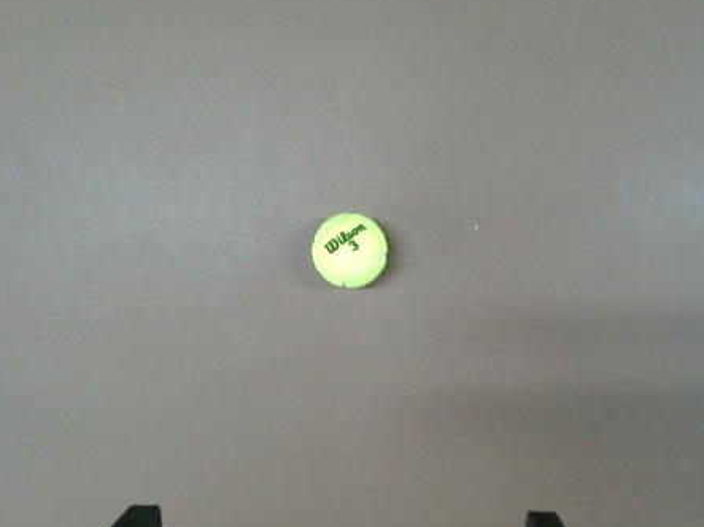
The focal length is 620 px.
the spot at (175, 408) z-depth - 62.3cm
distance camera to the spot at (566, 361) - 59.1cm
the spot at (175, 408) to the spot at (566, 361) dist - 39.4cm
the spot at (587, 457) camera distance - 58.9cm
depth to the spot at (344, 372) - 60.9cm
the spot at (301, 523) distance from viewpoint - 61.4cm
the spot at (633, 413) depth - 58.6cm
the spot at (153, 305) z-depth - 62.4cm
